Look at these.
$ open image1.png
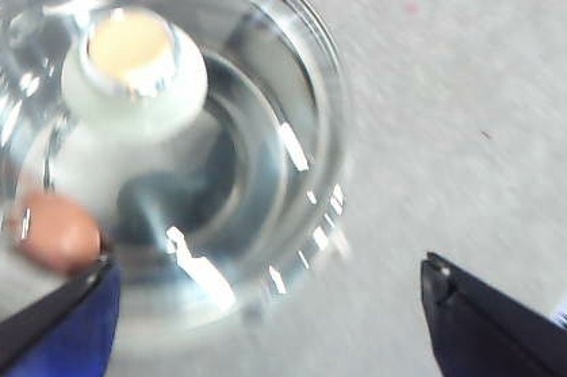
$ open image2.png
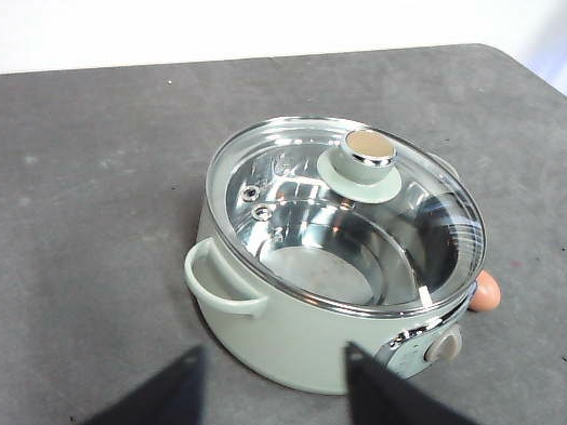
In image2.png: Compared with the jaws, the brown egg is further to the right in the image.
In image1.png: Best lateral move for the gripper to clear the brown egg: right.
